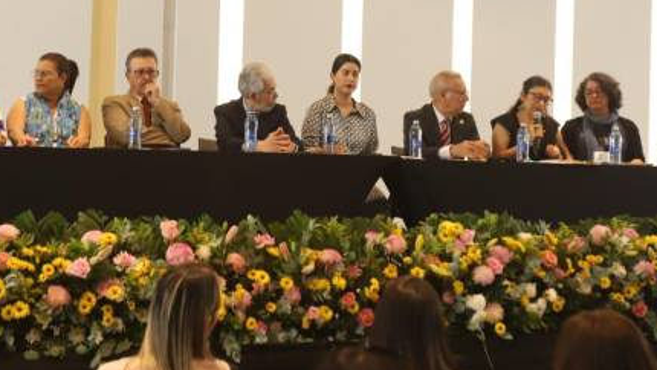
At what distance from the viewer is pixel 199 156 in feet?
14.3

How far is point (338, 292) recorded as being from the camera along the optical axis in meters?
4.00

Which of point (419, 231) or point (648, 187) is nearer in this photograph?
point (419, 231)

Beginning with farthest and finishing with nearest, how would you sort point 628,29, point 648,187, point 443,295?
point 628,29
point 648,187
point 443,295

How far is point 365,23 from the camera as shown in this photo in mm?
8504

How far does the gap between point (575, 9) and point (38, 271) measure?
6630mm

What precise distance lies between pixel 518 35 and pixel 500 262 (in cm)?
524

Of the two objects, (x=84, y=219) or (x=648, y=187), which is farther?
(x=648, y=187)

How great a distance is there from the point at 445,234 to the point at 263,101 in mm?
1778

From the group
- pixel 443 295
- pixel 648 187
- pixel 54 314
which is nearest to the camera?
pixel 54 314

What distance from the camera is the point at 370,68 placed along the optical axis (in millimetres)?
8512

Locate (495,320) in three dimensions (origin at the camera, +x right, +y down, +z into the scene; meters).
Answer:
(0.60, 0.49, 4.17)

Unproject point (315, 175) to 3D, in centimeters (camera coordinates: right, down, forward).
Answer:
(-5, -4, 462)

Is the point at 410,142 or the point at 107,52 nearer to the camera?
the point at 410,142

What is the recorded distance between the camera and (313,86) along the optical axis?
828 cm

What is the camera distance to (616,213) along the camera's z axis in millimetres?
5099

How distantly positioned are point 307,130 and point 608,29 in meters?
4.30

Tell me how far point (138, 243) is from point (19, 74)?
402 cm

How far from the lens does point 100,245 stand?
3.63 m

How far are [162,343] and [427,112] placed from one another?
3.68 metres

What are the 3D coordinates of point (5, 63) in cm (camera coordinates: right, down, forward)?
(-213, -80, 733)

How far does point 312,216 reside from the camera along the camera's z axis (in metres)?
4.64

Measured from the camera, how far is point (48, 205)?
414 centimetres
